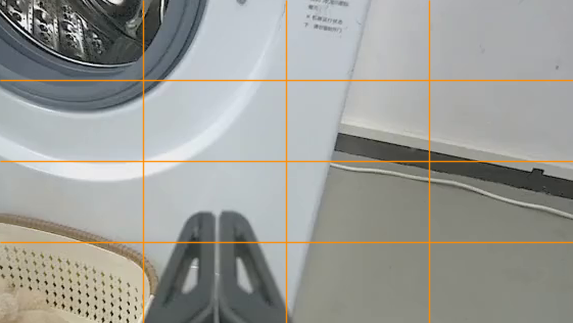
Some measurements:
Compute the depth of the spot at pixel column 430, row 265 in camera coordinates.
~871 millimeters
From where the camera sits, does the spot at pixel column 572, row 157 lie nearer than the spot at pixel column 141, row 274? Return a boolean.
false
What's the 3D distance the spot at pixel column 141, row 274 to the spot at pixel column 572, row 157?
~846 millimeters
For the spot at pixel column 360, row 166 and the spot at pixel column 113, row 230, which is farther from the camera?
the spot at pixel column 360, row 166
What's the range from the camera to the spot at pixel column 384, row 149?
~1084 millimeters
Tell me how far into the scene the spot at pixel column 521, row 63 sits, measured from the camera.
~949 millimeters
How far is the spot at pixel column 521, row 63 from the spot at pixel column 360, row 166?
~334 millimeters
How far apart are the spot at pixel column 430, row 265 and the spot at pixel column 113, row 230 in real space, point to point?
~538 millimeters
